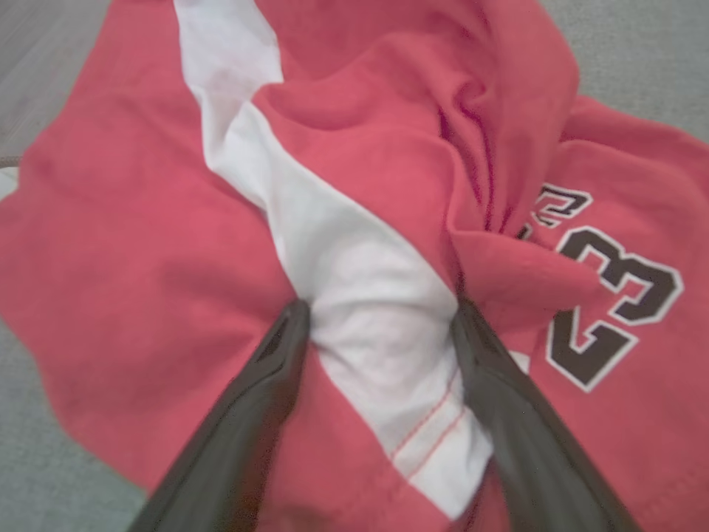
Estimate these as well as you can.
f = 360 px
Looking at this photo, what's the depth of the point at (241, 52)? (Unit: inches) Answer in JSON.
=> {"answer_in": 5.0}
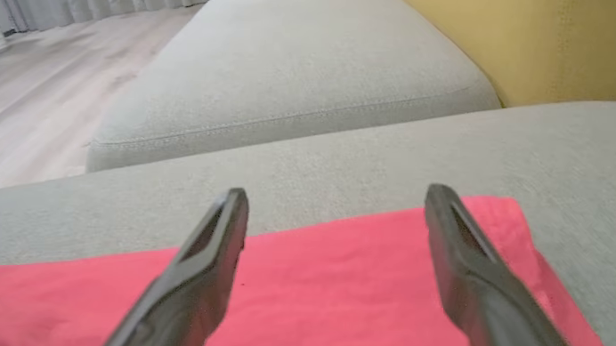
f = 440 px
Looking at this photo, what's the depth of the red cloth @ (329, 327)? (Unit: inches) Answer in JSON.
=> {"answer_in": 7.1}
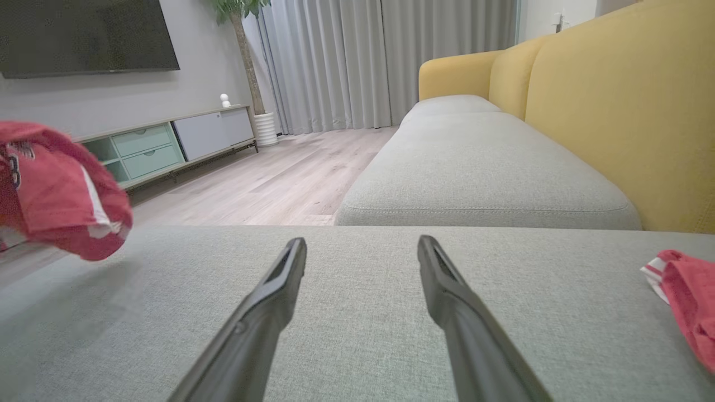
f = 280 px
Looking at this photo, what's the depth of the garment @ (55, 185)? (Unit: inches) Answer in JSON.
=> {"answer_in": 9.8}
